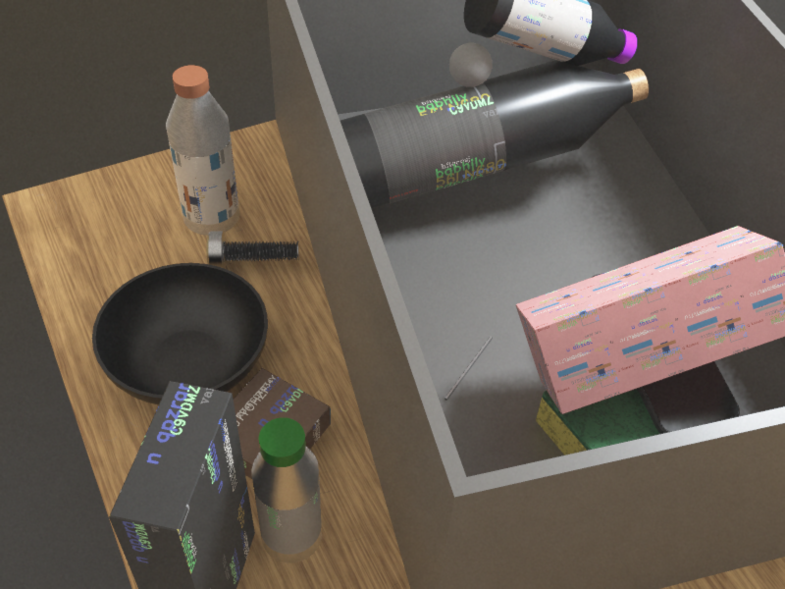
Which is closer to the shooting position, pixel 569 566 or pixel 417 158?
pixel 569 566

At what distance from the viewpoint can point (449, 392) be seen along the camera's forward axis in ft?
2.62

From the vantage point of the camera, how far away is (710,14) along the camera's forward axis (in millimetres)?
870

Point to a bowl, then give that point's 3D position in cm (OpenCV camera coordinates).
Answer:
(180,330), at (-18.9, 3.2, 83.4)

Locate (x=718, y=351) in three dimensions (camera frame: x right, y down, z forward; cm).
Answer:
(24.5, 4.3, 70.3)

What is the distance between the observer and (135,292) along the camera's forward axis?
2.696 ft

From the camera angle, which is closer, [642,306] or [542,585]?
[542,585]

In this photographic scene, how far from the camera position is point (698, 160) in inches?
36.83

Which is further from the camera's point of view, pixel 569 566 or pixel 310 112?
pixel 310 112

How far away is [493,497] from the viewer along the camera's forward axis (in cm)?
50.7

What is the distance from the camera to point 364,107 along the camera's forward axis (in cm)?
104.3

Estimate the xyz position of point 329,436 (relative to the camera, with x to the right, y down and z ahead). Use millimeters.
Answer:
(-52, 117, 773)

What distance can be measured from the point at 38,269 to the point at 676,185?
2.120 feet

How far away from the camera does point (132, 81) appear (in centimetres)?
257.8

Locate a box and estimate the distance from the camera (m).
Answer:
(186, 496), 0.525 m

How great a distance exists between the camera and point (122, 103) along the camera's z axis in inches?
99.04

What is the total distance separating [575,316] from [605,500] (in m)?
0.18

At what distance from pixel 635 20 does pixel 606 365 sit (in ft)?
1.56

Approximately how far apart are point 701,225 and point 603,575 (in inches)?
17.07
